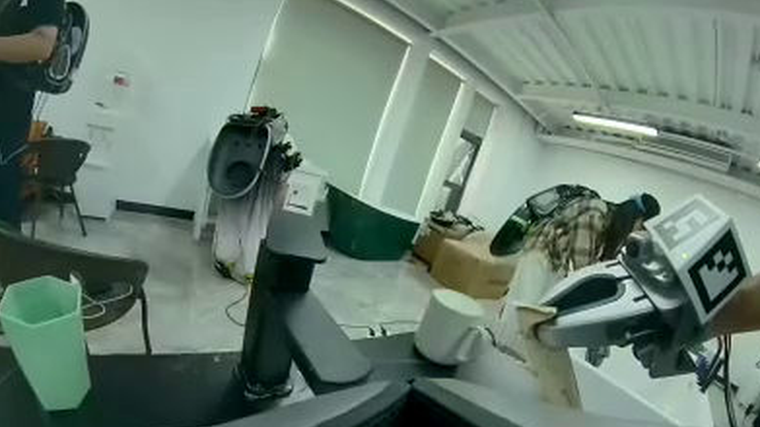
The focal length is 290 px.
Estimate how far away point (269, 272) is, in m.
0.234
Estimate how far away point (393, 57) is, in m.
3.132
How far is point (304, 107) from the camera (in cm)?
279.3
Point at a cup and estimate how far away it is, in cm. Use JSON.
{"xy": [451, 330], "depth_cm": 40.7}
